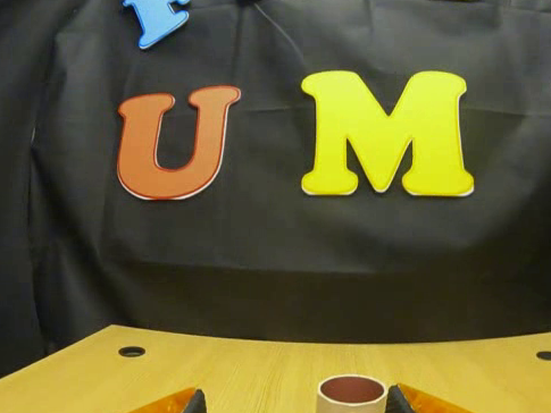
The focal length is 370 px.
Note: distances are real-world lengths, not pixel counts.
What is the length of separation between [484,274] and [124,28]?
42.83 inches

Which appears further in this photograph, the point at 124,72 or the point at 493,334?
the point at 124,72

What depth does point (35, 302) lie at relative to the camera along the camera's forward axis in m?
0.680

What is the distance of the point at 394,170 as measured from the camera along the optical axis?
649 millimetres

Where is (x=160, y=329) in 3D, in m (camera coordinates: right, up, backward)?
(-0.252, -0.294, -0.713)

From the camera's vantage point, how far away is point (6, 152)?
2.112 ft

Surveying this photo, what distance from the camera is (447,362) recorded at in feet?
1.707

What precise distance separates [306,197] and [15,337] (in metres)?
0.727

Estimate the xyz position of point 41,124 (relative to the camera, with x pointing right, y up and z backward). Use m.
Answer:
(-0.552, 0.237, -0.712)

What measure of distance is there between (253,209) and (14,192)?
1.804 ft

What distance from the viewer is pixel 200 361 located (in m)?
0.560

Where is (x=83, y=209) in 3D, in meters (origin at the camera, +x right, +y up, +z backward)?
(-0.421, 0.003, -0.720)

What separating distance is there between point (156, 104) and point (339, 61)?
40.5 centimetres

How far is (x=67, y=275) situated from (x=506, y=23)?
4.076 ft

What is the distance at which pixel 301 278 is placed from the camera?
2.186 ft

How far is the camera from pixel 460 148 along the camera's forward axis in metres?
0.629

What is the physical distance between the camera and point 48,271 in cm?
70.4

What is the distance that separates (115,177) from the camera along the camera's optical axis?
0.745m

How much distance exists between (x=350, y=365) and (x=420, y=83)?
620 mm
